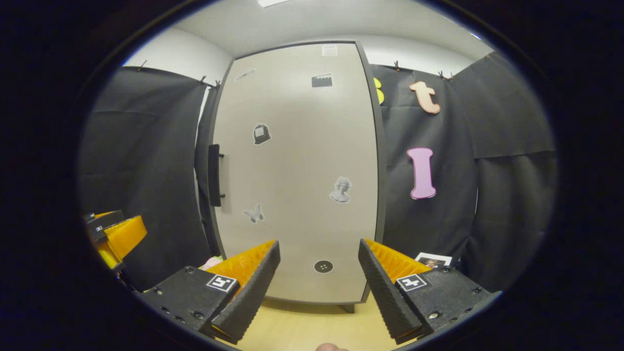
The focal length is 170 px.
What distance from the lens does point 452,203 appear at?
2.100 ft

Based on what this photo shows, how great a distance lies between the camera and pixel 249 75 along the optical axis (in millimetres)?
304

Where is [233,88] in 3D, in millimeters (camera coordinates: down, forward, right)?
(-245, 310, -196)

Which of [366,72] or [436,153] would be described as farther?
[436,153]

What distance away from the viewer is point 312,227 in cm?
27.8

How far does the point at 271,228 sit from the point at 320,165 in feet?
0.539

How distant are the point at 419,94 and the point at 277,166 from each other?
3.246 ft

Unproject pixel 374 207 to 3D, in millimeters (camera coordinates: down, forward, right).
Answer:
(64, 264, 111)

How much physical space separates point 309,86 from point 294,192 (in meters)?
0.240

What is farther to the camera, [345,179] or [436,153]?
[436,153]

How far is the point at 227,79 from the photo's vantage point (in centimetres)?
31.5

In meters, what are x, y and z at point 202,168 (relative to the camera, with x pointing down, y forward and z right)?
(-0.062, 0.916, -0.743)

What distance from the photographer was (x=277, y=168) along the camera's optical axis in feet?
0.944

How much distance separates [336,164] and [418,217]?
0.716 m

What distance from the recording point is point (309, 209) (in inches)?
10.97

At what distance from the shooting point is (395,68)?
2.420 feet

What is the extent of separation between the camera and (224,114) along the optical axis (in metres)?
0.310

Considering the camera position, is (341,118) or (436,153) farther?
(436,153)

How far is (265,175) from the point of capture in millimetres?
291

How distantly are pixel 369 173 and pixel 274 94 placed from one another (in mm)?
261

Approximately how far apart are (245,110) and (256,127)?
0.063m
